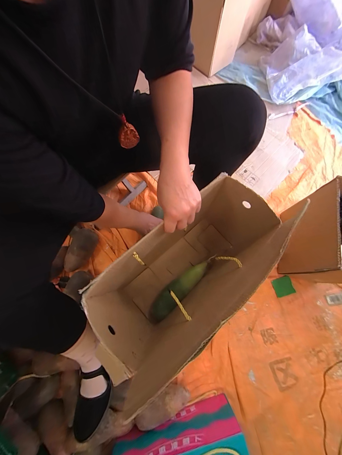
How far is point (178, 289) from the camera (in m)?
0.46
